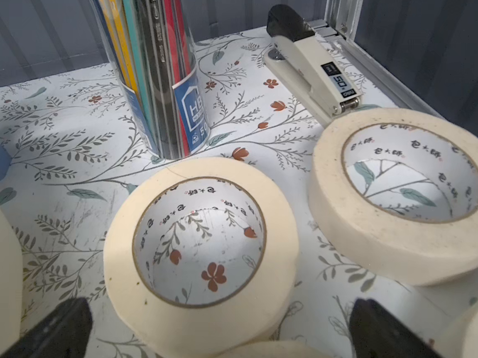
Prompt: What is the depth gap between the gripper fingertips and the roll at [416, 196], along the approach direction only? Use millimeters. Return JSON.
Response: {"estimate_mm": 114}

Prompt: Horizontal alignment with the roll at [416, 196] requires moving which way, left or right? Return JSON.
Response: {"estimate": "right"}

